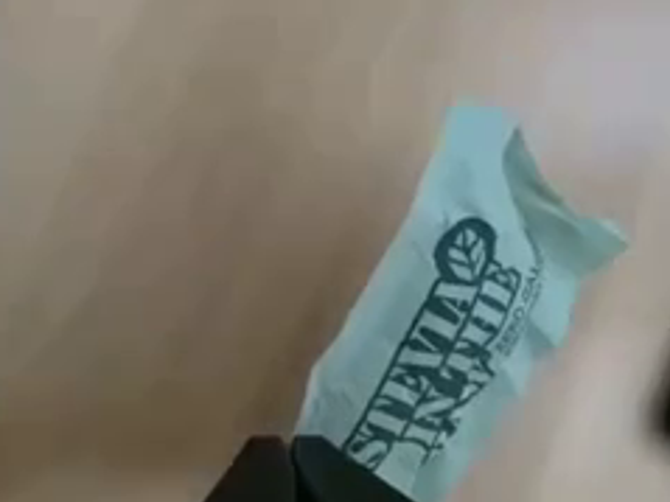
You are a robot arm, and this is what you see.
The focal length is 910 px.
Camera distance of the pale green Stevia packet at (461, 326)?
(1) 67 millimeters
(2) 118 millimeters
2
From the camera's point of view, is the spot at pixel (632, 116) or the spot at pixel (105, 136) farther away?
(1) the spot at pixel (105, 136)
(2) the spot at pixel (632, 116)
2
How do the spot at pixel (634, 253) and the spot at pixel (68, 357) compare, which is closer to the camera?
(1) the spot at pixel (68, 357)
(2) the spot at pixel (634, 253)
1
Give an estimate of the distance between the spot at pixel (228, 155) and the pale green Stevia packet at (461, 326).
(1) 36 millimeters
(2) 25 millimeters
1
Given 50 millimeters, is the spot at pixel (37, 158) nearer the camera than that?
(1) Yes
(2) No
2
How far away does the spot at pixel (228, 155) sit from the point where this was shot?
(1) 412 millimeters
(2) 269 millimeters
(3) 176 millimeters
(4) 115 millimeters
4
